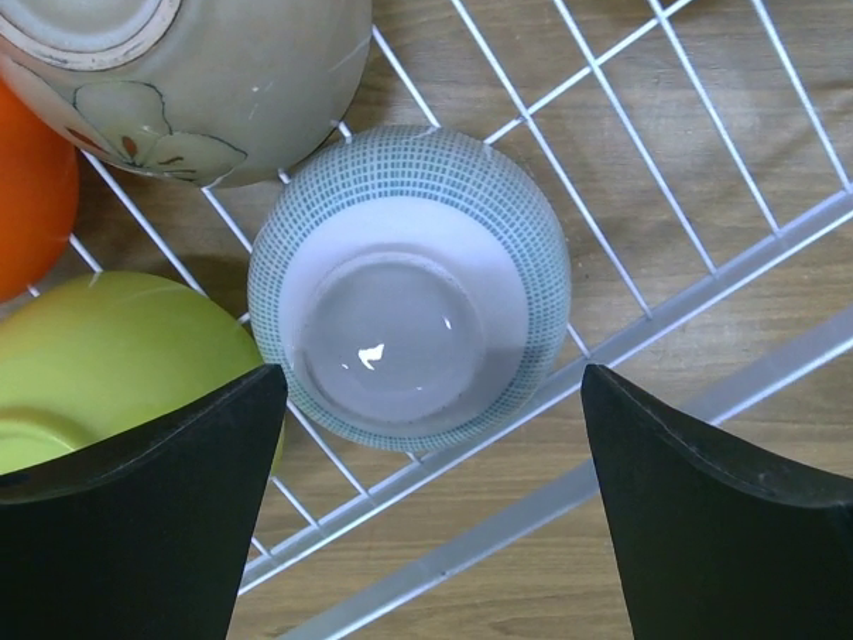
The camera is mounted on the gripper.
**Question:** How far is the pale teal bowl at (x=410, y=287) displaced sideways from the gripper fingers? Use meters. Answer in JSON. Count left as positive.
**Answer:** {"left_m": 0.005}

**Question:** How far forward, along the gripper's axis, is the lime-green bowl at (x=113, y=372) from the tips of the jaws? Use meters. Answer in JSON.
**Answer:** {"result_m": 0.010}

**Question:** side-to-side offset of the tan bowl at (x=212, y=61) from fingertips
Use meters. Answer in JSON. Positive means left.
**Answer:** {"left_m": 0.052}

